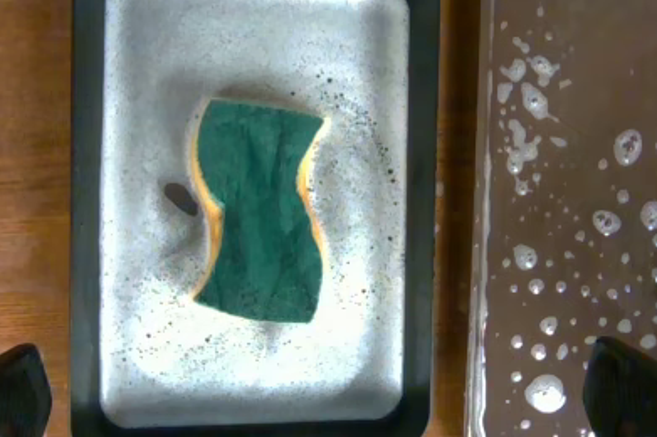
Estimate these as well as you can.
(1) How should I move, left or right, to get my gripper in line with the green sponge near (x=254, y=138)?
Solution: Left.
